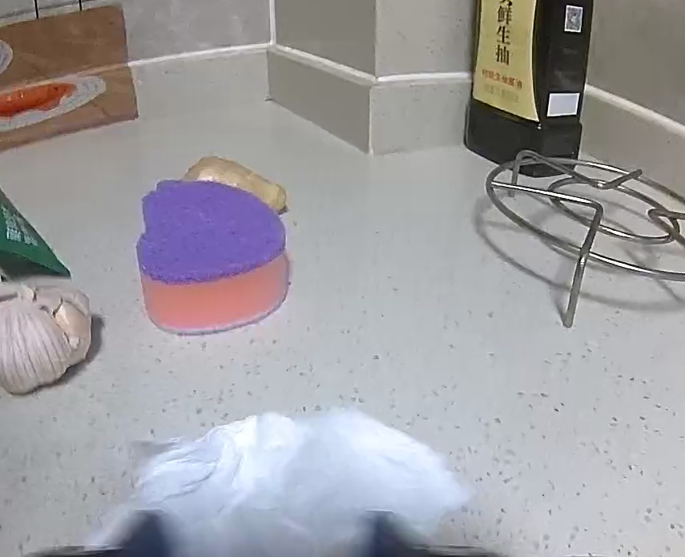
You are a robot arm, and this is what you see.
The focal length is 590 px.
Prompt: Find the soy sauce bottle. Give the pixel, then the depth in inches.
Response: [529, 0], 14.7 inches

